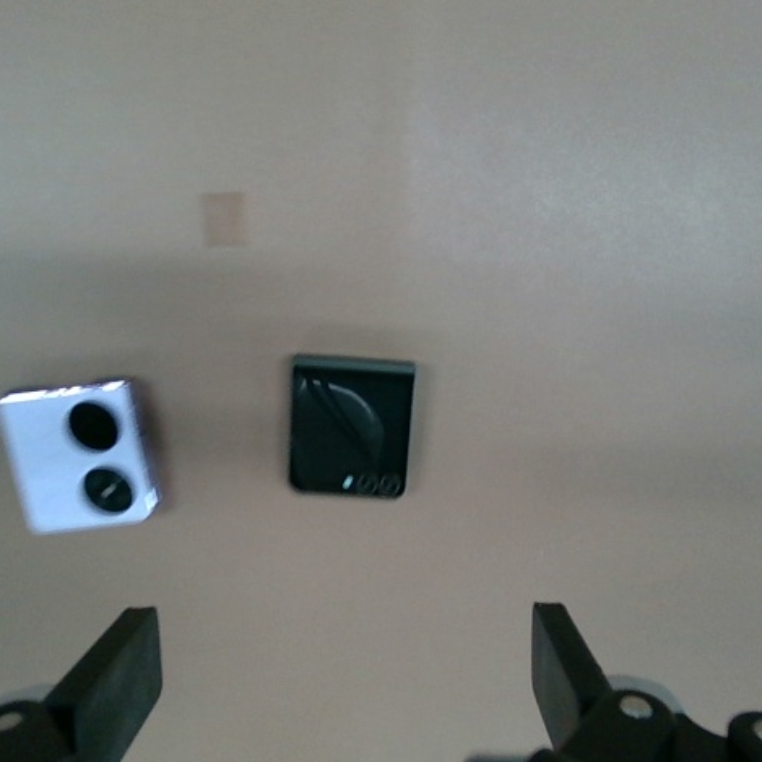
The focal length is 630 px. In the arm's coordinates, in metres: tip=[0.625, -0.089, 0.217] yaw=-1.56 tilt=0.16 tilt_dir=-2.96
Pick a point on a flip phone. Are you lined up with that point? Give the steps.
Flip phone: pixel (353, 426)
Going straight down, the gripper lands at: (360, 397)
Gap right in the image ≈ -0.004 m
Gap up in the image ≈ -0.017 m
Image right, in the arm's axes = (cos(yaw), sin(yaw)) = (cos(-1.56), sin(-1.56)) = (0.011, -1.000)
Image up, in the arm's axes = (-sin(yaw), cos(yaw)) = (1.000, 0.011)
Move = gap right * image right + gap up * image up = -0.004 * (0.011, -1.000) + (-0.017) * (1.000, 0.011) = (-0.017, 0.004) m
New position = tip + move = (0.625, -0.089) + (-0.017, 0.004) = (0.608, -0.085) m
Distance to move = sqrt((-0.017)^2 + 0.004^2) = 0.017 m
Lined up (within 0.02 m)? 0.017 < 0.02, so yes
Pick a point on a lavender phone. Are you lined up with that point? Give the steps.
Lavender phone: pixel (80, 454)
Going straight down, the gripper lands at: (360, 397)
Gap right in the image ≈ -0.164 m
Gap up in the image ≈ -0.027 m
Image right, in the arm's axes = (cos(yaw), sin(yaw)) = (cos(-1.56), sin(-1.56)) = (0.011, -1.000)
Image up, in the arm's axes = (-sin(yaw), cos(yaw)) = (1.000, 0.011)
Move = gap right * image right + gap up * image up = -0.164 * (0.011, -1.000) + (-0.027) * (1.000, 0.011) = (-0.029, 0.164) m
New position = tip + move = (0.625, -0.089) + (-0.029, 0.164) = (0.596, 0.075) m
Distance to move = sqrt((-0.029)^2 + 0.164^2) = 0.167 m
Lined up (within 0.02 m)? 0.167 >= 0.02, so no
